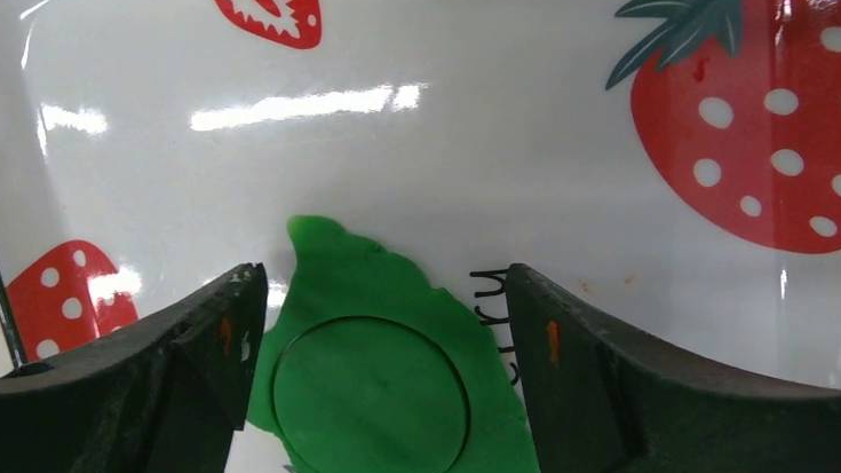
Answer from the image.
how far till the fingertips are even with the strawberry tray seen at 576,104
Reply in plain English.
Answer: The along-axis distance from the fingertips to the strawberry tray seen at 576,104 works out to 3.2 centimeters.
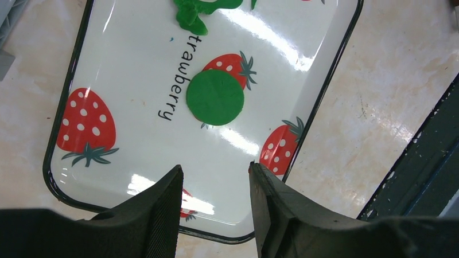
how far till the fingertips are even with the strawberry tray seen at 128,132
Reply in plain English.
Answer: The along-axis distance from the fingertips to the strawberry tray seen at 128,132 works out to 10.1 centimeters.
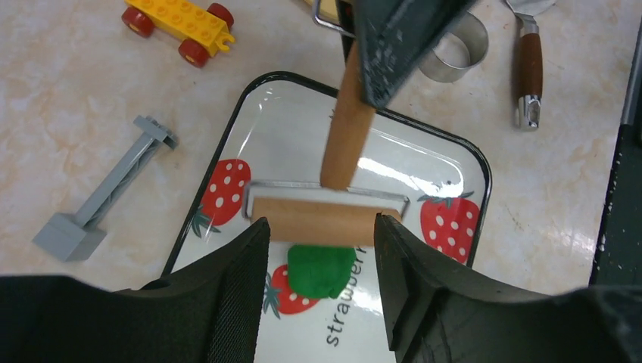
how far till the fingertips are even with the grey bracket seen at 70,236
Reply in plain English.
Answer: The along-axis distance from the fingertips to the grey bracket seen at 70,236 works out to 5.5 centimeters.
